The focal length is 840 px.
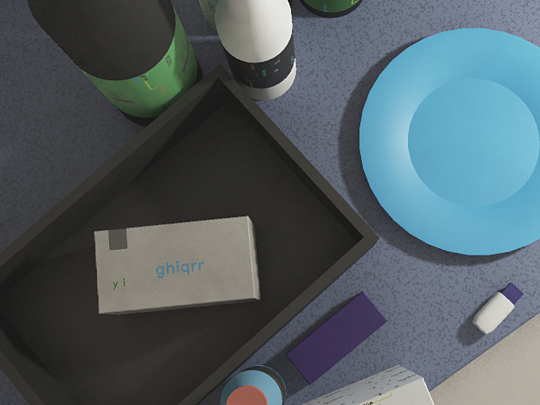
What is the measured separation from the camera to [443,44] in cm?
76.9

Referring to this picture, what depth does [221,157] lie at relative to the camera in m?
0.776

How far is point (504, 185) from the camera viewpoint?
29.76 inches

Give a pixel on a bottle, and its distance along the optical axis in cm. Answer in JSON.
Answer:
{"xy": [255, 27], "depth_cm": 62.1}

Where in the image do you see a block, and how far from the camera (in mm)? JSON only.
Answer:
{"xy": [336, 337], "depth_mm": 731}

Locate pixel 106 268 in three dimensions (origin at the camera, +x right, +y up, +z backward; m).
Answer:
(-0.134, -0.054, -0.694)

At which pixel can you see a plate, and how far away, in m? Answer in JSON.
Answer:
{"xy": [475, 142], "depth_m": 0.763}

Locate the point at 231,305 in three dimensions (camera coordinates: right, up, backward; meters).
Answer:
(-0.035, -0.092, -0.756)

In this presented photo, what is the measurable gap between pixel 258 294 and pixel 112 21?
287mm

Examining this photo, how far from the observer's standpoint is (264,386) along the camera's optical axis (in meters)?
0.640

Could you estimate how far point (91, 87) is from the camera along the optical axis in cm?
79.6

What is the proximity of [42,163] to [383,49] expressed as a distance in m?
0.337

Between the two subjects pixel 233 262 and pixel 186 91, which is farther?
pixel 186 91

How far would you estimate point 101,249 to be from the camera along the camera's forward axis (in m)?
0.697

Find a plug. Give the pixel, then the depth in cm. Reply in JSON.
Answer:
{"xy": [497, 309], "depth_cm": 72.8}

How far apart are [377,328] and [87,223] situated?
280mm

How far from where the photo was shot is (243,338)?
751mm

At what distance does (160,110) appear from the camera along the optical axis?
730 mm

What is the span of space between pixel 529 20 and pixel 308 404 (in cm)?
40.7

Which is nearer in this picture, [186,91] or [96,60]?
[96,60]
